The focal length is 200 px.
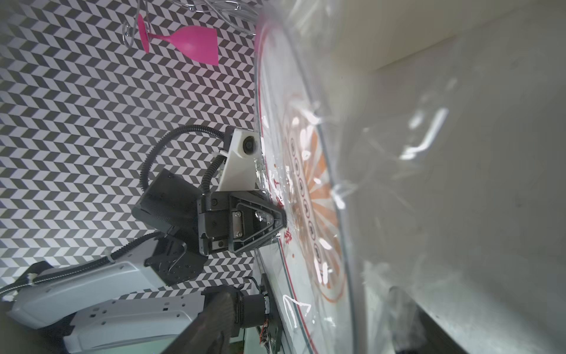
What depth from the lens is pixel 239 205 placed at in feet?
0.822

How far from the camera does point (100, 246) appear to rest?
0.566 metres

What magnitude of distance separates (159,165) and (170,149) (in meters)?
0.056

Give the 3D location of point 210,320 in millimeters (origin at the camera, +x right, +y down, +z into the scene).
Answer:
(-28, 48, 73)

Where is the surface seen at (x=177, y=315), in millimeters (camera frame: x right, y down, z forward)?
(-207, 240, 374)

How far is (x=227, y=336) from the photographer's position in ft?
0.285

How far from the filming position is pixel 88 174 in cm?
53.9

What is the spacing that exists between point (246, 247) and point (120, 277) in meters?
0.207

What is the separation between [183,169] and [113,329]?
1.292ft

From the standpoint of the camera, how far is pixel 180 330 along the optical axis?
36.9 cm

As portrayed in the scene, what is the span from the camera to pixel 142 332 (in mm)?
357

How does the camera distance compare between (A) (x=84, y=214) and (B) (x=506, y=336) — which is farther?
(A) (x=84, y=214)

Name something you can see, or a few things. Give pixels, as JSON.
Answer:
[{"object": "plastic wrap", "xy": [399, 153]}, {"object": "plate", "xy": [306, 199]}]

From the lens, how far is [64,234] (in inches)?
21.10

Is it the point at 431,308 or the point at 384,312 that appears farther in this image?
the point at 384,312

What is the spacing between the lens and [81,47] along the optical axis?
20.02 inches

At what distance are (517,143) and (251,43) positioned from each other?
745 millimetres

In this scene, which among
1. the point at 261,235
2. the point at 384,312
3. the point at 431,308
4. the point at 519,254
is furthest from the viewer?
the point at 261,235
